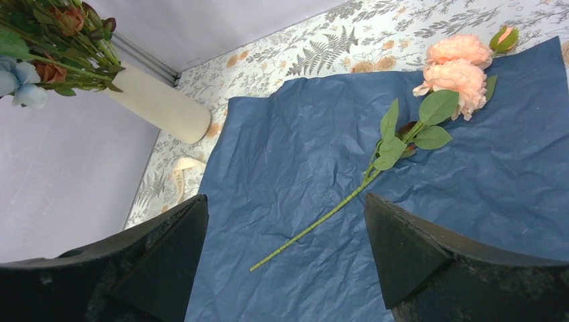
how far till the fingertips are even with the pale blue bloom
around 24.6 cm
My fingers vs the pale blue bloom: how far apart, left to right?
34.8 cm left
